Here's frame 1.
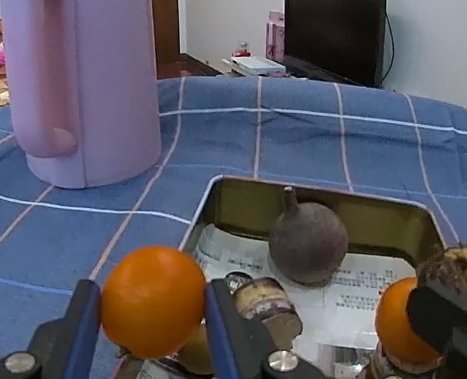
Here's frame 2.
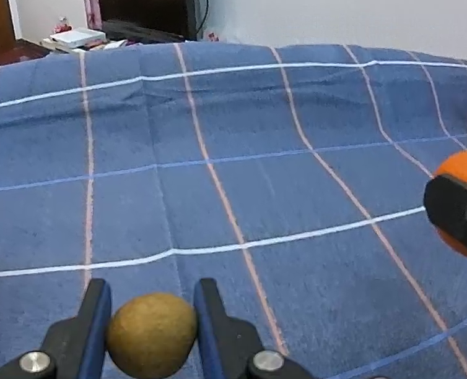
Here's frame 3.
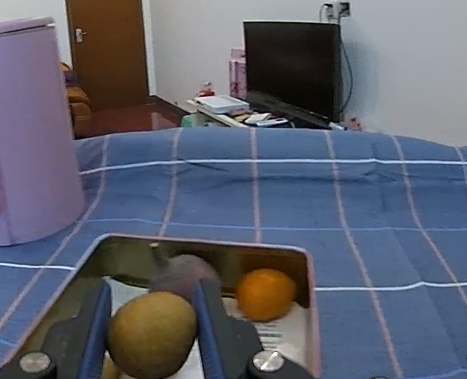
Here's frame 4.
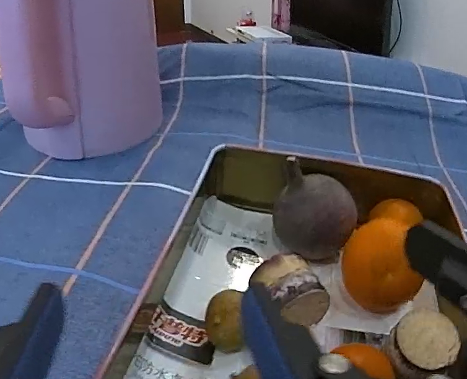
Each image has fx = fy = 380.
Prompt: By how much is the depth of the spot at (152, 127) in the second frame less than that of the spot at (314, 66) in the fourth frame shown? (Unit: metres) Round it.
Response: 0.08

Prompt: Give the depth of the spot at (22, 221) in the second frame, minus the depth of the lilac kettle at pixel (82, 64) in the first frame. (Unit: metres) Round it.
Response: -0.04

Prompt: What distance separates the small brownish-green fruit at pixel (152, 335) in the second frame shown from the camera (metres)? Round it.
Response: 0.09

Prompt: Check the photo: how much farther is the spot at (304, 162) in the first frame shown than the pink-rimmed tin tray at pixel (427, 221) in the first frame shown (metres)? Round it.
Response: 0.15

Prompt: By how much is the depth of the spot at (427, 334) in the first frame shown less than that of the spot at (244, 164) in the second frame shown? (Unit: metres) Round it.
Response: 0.18

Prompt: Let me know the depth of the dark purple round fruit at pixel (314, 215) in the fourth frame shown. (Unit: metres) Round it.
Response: 0.20

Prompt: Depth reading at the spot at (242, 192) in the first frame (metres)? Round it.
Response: 0.25

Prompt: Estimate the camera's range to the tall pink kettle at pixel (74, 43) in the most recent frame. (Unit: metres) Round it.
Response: 0.25

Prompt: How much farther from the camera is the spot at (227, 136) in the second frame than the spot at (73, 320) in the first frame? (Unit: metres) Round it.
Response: 0.22

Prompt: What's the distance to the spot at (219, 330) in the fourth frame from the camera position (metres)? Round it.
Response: 0.15

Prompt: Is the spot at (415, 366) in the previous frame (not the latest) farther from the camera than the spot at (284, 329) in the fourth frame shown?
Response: Yes

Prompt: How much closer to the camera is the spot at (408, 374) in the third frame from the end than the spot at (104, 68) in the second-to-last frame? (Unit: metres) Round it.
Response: 3.84

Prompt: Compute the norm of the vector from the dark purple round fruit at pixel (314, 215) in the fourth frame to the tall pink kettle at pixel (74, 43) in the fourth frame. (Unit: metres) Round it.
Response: 0.20

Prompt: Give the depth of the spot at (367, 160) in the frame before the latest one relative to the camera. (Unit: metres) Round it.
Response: 0.42

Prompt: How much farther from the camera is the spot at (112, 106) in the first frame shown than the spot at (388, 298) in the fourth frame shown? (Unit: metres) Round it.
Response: 0.12

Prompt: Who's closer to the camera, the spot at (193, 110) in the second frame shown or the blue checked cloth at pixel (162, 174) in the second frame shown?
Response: blue checked cloth at pixel (162, 174) in the second frame shown

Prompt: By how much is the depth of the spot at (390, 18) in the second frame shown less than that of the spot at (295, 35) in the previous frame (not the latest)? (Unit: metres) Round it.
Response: 0.71

